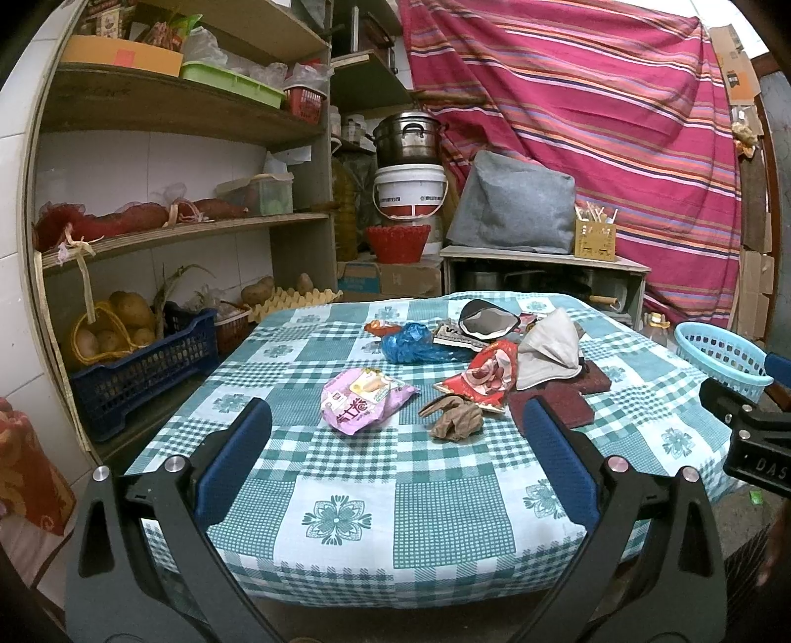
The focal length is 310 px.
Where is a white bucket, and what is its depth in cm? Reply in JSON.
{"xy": [410, 191], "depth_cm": 112.7}
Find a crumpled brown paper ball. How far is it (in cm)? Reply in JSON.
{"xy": [458, 417], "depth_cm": 24.2}
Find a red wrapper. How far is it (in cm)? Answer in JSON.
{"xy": [487, 375], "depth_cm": 31.2}
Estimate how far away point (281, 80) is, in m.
0.659
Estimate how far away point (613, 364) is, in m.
0.347
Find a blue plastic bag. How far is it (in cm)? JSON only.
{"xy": [412, 344], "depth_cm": 38.8}
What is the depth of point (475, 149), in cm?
120.3
